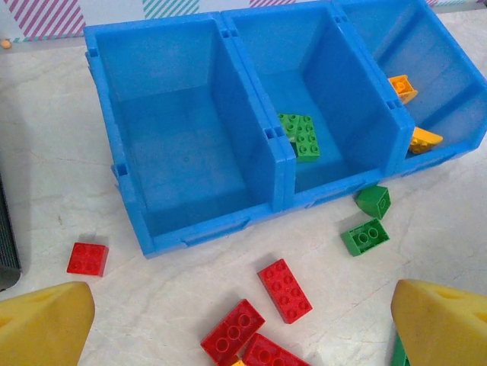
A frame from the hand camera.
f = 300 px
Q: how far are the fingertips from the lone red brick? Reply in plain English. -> It's 27.6 centimeters.
